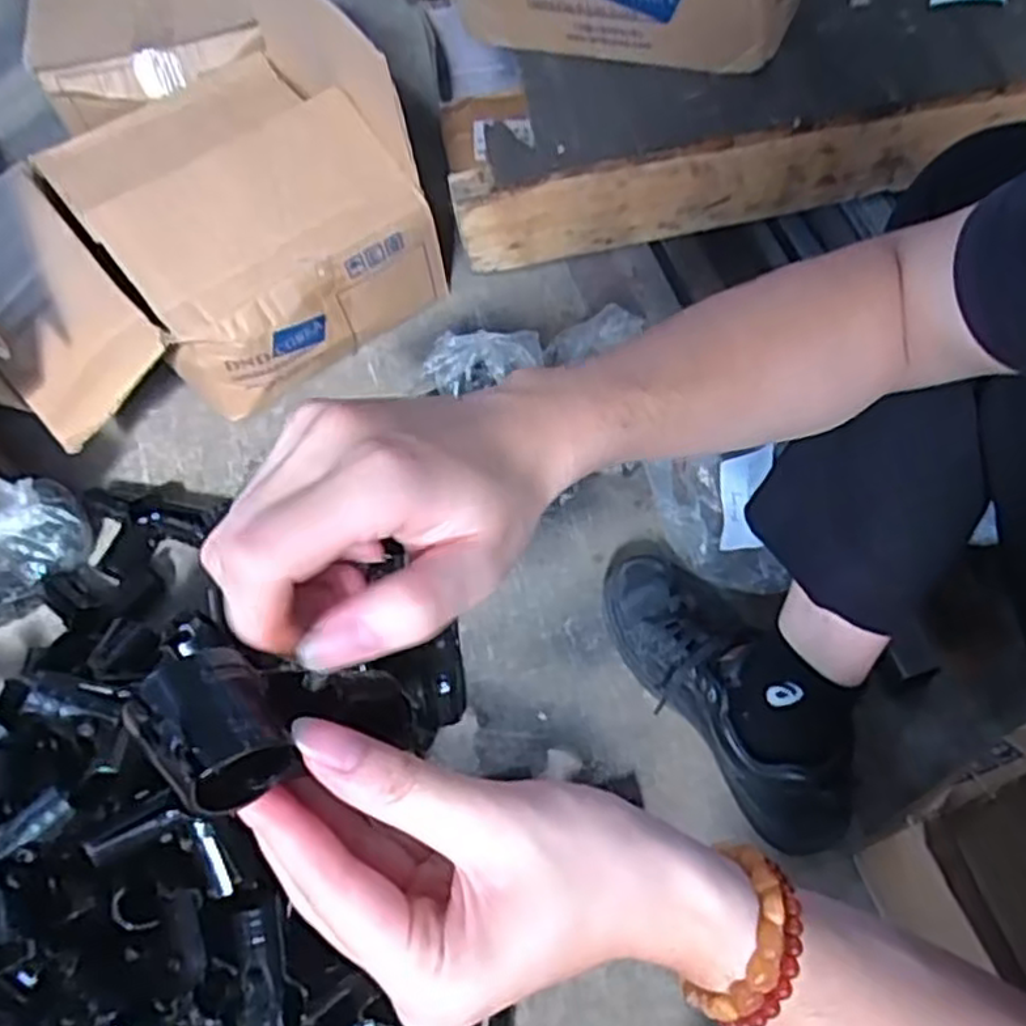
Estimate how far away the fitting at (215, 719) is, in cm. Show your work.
Edges: (167, 650), (262, 797)
True span ≈ 4.6 cm
Span in pixels = √((262 - 167)² + (797 - 650)²) = 175 px
Focal length ≈ 840 px
Distance = focal length × true span / span in pixels = 840 × 4.6 / 175 = 22.1 cm
